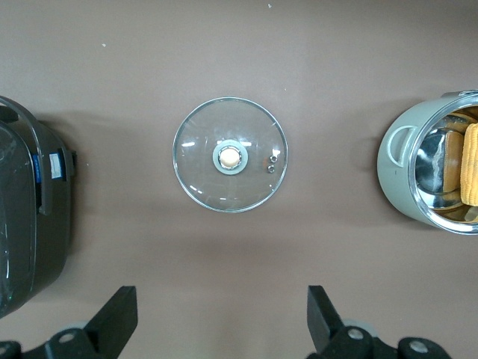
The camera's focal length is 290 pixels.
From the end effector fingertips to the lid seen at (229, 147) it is 16.2 in.
